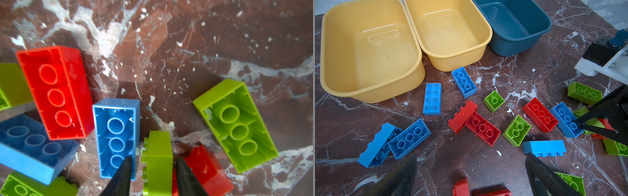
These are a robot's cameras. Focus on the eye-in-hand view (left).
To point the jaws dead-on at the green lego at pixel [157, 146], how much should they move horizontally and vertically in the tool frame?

0.5 centimeters right / 1.6 centimeters up

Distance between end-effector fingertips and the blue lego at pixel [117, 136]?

3.6 centimeters

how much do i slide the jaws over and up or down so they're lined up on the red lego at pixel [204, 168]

4.7 centimeters right / 0.6 centimeters down

